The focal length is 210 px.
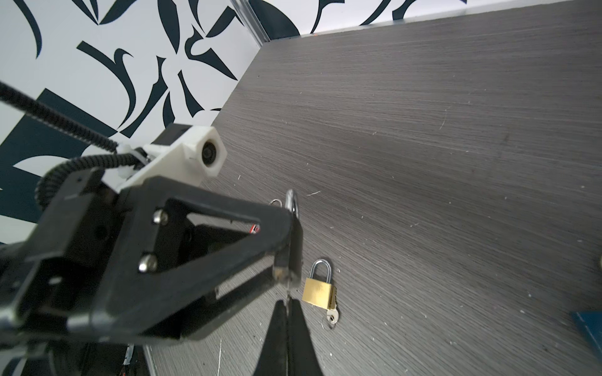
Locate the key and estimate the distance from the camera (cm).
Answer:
(333,315), 24.6 cm

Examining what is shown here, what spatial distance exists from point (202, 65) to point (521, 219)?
0.730 metres

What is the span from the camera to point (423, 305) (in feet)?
0.689

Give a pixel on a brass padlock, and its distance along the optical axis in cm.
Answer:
[317,292], 25.9 cm

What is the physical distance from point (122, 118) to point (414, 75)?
65.1cm

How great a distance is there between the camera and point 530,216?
0.645 feet

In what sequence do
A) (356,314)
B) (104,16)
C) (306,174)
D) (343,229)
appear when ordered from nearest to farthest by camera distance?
(356,314)
(343,229)
(306,174)
(104,16)

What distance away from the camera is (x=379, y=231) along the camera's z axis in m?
0.259

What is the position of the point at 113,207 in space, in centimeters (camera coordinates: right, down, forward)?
(-8.8, 0.8, 10.7)

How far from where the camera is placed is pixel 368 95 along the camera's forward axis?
0.358 meters

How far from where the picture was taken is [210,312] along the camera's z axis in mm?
120

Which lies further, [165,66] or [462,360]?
[165,66]

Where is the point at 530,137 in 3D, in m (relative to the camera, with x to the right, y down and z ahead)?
(0.255, -0.052, 0.221)

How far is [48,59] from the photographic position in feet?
1.410

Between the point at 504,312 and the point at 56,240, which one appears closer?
the point at 56,240

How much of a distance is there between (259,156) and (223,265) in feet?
1.206

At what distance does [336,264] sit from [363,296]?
4.5 cm

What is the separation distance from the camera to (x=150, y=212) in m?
0.100

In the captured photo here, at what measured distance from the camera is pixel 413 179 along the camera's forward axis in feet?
0.865
